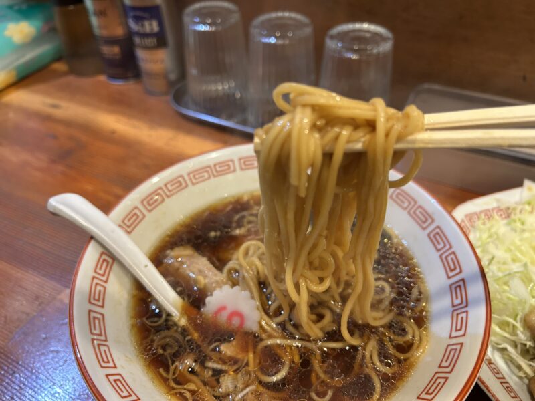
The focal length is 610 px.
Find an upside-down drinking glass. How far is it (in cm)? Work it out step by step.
Location: (277, 59)
Opposite edges: (255, 125), (293, 12)
Apparent size = sqrt((293 - 255)^2 + (125 - 12)^2) = 119 px
Real size ≈ 9.3 cm
Distance from the camera = focal length * real size / apparent size = 610 * 9.3 / 119 = 47.7 cm
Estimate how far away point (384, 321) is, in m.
0.357
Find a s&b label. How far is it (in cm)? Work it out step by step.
Location: (146, 27)
Opposite edges: (134, 6), (158, 48)
Apparent size = sqrt((158 - 134)^2 + (48 - 6)^2) = 48 px
Real size ≈ 3.9 cm
Distance from the camera = focal length * real size / apparent size = 610 * 3.9 / 48 = 49.6 cm
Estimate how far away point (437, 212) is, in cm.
36.7
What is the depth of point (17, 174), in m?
0.462
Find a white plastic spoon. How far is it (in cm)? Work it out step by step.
Location: (116, 246)
Opposite edges: (61, 194), (180, 306)
Apparent size = sqrt((180 - 61)^2 + (306 - 194)^2) = 163 px
Real size ≈ 9.6 cm
Distance from the camera = focal length * real size / apparent size = 610 * 9.6 / 163 = 35.9 cm
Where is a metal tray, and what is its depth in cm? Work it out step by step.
Location: (198, 115)
Opposite edges: (170, 96), (252, 134)
Apparent size = sqrt((252 - 170)^2 + (134 - 96)^2) = 90 px
Real size ≈ 7.5 cm
Distance from the camera = focal length * real size / apparent size = 610 * 7.5 / 90 = 50.8 cm
